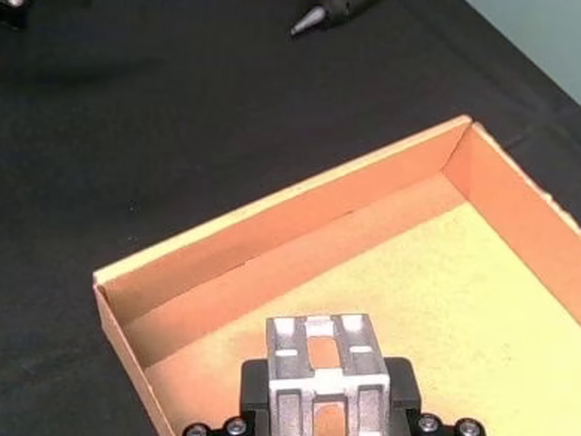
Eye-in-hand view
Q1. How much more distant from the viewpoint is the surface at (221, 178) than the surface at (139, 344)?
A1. 0.056 metres.

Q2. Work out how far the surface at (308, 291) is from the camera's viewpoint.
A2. 0.272 metres from the camera.

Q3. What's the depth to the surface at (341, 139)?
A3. Roughly 0.330 metres.

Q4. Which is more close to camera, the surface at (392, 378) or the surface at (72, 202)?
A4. It's the surface at (392, 378).

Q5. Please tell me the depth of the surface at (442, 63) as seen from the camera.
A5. Estimated at 0.386 metres.

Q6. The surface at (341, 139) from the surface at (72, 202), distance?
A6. Close to 0.147 metres.

